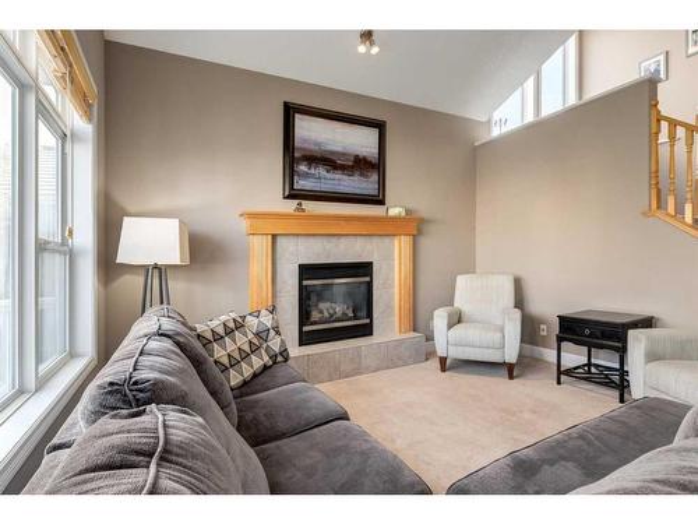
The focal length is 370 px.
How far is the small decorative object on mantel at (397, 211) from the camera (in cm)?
392.2
